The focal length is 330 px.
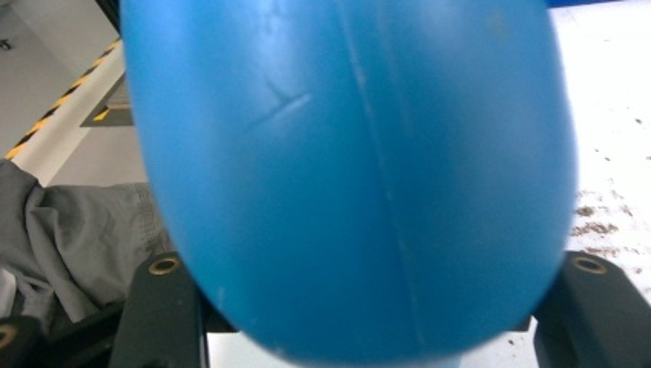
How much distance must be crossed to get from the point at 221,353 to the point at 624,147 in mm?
261

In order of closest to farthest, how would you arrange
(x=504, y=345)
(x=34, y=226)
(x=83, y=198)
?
(x=504, y=345)
(x=34, y=226)
(x=83, y=198)

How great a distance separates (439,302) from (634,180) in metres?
0.205

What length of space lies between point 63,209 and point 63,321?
120 mm

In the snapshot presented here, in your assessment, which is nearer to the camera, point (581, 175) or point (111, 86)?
point (581, 175)

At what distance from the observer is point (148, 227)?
13.99 inches

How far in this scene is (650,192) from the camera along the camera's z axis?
18.2cm

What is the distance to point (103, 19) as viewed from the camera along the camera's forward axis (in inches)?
80.96

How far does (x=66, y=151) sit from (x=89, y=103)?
12.00 inches

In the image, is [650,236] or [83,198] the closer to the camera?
[650,236]

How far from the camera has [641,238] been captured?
0.168 metres

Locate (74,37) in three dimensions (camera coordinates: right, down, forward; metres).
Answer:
(-1.495, -0.874, 1.976)

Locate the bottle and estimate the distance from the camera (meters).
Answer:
(346, 167), 0.049 meters

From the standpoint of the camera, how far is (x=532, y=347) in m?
0.148

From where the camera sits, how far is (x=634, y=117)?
214 millimetres

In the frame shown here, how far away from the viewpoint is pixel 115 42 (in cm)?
188.9

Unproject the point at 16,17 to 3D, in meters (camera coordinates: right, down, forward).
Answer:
(-1.955, -1.053, 2.109)

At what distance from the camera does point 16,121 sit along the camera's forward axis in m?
1.544
